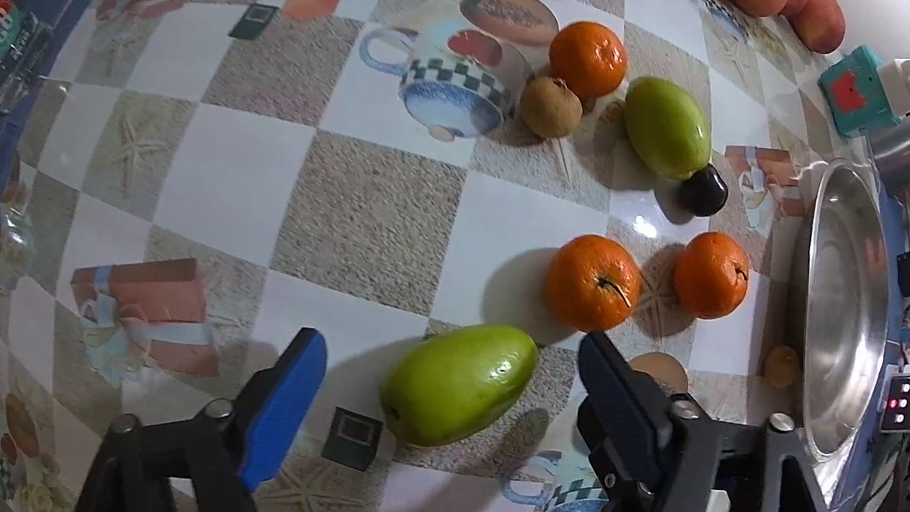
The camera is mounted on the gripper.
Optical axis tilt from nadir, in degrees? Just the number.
10
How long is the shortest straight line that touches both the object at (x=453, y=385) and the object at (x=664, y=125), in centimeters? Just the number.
9.0
